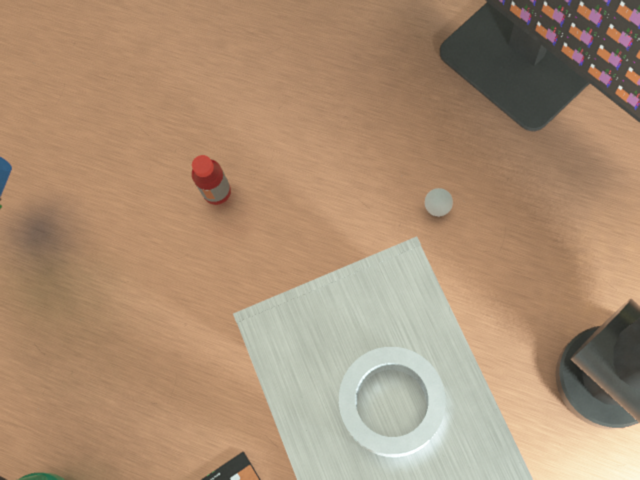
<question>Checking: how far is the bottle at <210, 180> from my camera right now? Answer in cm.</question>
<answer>118.0 centimetres</answer>
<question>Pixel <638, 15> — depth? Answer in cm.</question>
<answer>98.4 centimetres</answer>
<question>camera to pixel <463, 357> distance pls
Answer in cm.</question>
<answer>87.6 centimetres</answer>
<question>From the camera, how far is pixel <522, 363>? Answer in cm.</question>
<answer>114.5 centimetres</answer>
